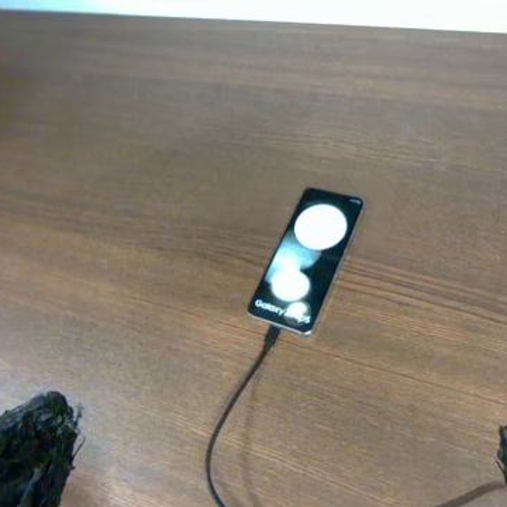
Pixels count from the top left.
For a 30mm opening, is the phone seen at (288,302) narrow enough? No.
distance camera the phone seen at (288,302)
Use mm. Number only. 459
